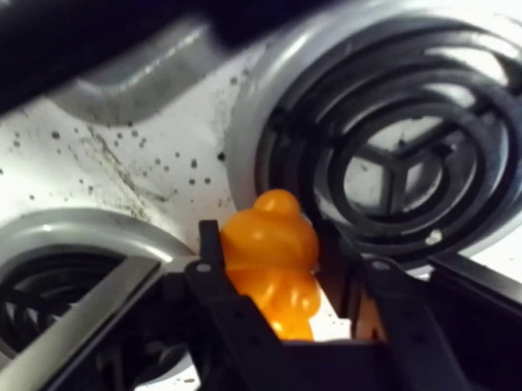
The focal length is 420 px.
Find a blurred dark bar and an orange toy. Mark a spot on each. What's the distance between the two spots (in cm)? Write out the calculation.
Blurred dark bar: at (4, 60), depth ~ 15.7 cm
Orange toy: at (271, 261), depth ~ 15.1 cm
Offset across the image ~ 12.3 cm
Depth offset = 15.7 - 15.1 = 0.6 cm
Distance = sqrt(offset across the image**2 + depth offset**2) = sqrt(12.3**2 + 0.6**2) = 12.3 cm
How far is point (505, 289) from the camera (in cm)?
11.4
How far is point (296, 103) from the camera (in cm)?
15.1
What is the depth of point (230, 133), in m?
0.166
